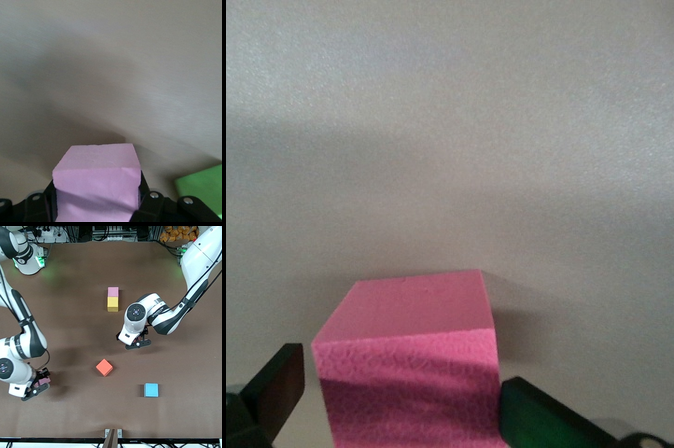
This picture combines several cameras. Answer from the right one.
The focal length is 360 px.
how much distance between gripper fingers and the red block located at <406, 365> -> The fingertips are 5.5 cm from the red block located at <406, 365>.
